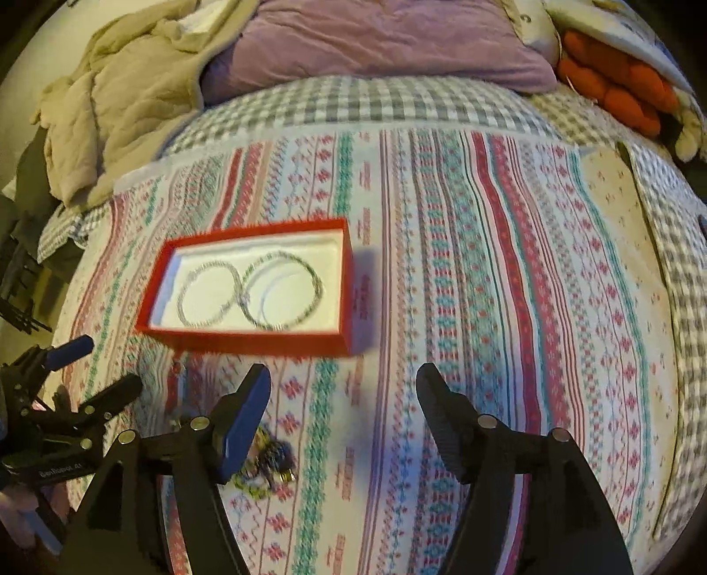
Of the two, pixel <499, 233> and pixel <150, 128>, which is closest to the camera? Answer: Pixel <499, 233>
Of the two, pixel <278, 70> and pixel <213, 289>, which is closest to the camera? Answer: Pixel <213, 289>
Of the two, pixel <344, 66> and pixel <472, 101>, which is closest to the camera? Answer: Pixel <472, 101>
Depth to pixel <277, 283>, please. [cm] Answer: 22.1cm
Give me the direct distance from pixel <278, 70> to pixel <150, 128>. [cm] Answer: 34.5cm
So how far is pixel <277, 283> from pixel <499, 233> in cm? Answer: 22.4cm
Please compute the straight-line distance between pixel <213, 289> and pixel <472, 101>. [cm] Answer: 46.9cm
